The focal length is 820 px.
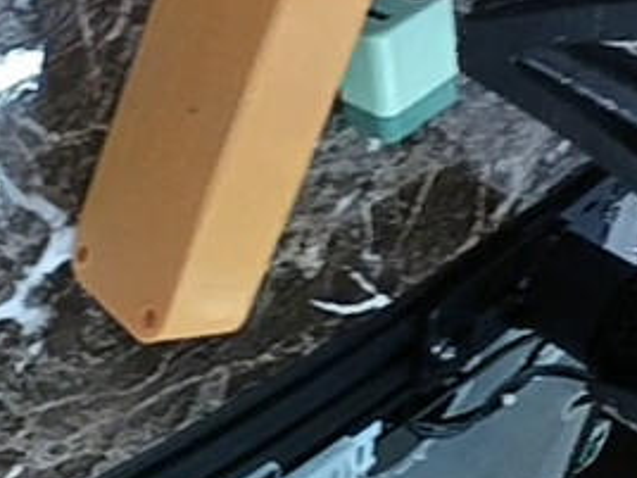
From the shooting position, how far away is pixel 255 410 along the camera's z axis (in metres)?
0.355

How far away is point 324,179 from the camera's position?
31.1 centimetres

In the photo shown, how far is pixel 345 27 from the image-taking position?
8.09 inches

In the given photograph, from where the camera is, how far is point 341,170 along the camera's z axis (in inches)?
12.42

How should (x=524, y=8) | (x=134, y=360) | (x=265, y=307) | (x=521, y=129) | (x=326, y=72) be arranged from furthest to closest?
(x=521, y=129) > (x=265, y=307) > (x=134, y=360) > (x=326, y=72) > (x=524, y=8)

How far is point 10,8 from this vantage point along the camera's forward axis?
0.189m

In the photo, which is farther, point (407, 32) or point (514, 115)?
point (514, 115)

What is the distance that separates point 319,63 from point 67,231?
92mm

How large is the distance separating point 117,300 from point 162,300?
20 mm

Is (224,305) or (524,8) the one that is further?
(224,305)

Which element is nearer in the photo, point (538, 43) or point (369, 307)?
point (538, 43)

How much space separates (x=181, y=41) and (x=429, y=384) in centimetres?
28.9

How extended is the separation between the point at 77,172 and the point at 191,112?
1.82 inches

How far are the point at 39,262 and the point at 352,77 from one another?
0.121 m

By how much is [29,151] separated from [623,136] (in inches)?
6.11

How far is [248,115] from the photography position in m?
0.196

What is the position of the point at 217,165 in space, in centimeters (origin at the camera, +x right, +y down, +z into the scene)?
(-2.5, -1.8, 19.9)

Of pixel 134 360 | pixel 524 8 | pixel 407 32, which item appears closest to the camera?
pixel 524 8

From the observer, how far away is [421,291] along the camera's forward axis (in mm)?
408

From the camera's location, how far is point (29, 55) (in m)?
0.200

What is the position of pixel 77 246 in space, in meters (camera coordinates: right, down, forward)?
(-0.072, 0.003, 0.236)

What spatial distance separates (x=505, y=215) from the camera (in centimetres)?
43.7

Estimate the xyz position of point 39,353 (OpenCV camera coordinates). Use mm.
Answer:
(-89, 38, 252)
